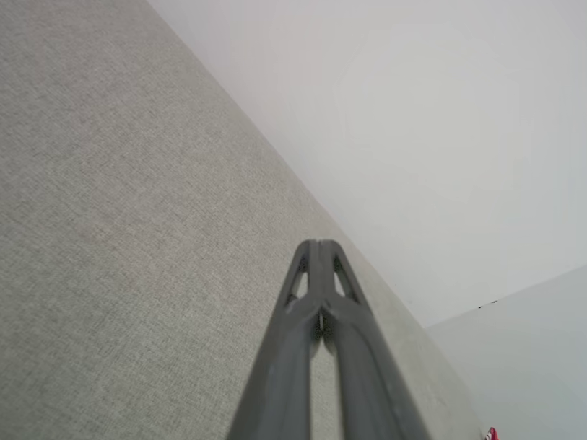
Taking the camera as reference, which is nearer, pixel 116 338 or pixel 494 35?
pixel 116 338

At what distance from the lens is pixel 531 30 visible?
46.3 centimetres

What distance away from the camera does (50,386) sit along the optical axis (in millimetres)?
156

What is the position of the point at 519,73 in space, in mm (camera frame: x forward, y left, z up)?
(505, -347, 226)

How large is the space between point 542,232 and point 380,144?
385mm

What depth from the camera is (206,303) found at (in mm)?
232

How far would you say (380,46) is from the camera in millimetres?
516

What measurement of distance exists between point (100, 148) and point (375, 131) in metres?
0.47

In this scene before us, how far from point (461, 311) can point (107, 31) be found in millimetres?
851

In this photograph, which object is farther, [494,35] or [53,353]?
[494,35]

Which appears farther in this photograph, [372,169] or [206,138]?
[372,169]

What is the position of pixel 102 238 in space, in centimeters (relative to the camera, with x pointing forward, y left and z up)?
(19.9, 10.2, -0.9)

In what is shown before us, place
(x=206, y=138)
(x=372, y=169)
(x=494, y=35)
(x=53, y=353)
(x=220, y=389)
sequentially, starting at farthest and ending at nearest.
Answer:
(x=372, y=169) → (x=494, y=35) → (x=206, y=138) → (x=220, y=389) → (x=53, y=353)

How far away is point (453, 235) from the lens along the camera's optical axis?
2.308ft

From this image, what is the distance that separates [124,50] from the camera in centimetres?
29.5

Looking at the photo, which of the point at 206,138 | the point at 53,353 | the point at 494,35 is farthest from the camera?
the point at 494,35

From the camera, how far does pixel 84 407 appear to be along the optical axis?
6.41 inches

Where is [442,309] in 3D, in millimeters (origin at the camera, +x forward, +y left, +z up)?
(829, -349, -211)

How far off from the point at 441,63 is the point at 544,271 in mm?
517

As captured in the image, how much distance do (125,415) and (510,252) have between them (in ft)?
2.47

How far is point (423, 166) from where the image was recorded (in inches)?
24.58

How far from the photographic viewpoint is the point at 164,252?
226 mm

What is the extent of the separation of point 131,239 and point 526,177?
0.66 meters
